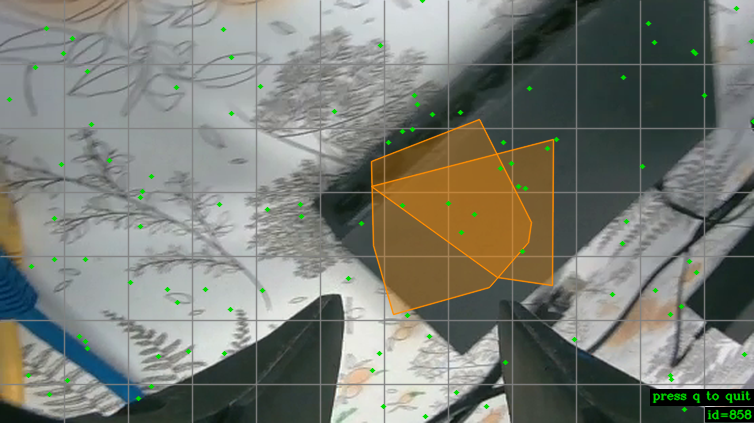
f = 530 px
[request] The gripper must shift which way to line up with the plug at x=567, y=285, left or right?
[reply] Right
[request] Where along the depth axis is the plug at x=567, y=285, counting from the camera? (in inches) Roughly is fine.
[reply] 12 inches
